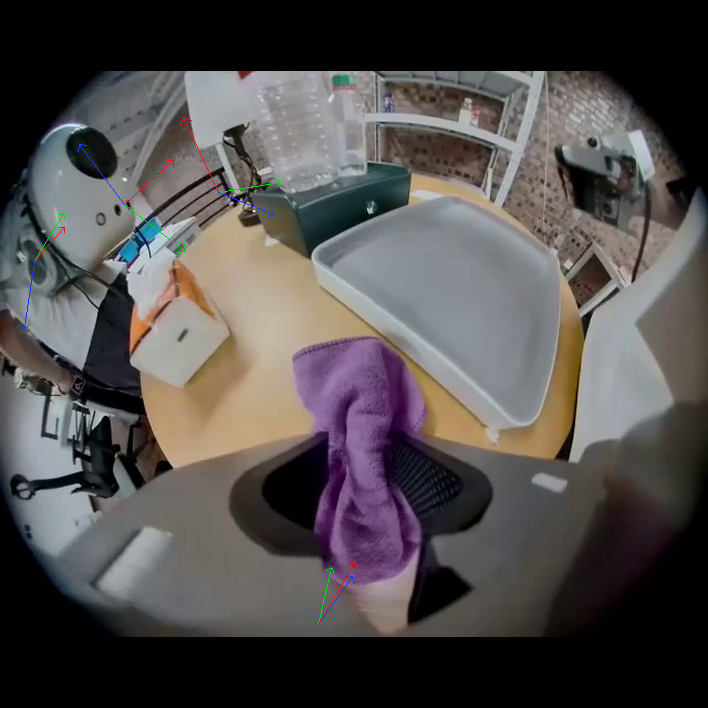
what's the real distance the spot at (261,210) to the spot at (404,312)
about 274 millimeters
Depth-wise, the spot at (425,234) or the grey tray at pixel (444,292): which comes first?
the grey tray at pixel (444,292)
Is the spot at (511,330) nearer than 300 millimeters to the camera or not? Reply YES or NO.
YES
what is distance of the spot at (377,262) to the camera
about 180 millimeters
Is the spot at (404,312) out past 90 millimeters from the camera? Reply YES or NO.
YES
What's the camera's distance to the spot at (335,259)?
about 183 millimeters
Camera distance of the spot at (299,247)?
about 201 millimeters
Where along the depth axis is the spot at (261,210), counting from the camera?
about 197 millimeters
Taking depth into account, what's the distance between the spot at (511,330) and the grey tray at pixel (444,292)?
about 84 millimeters
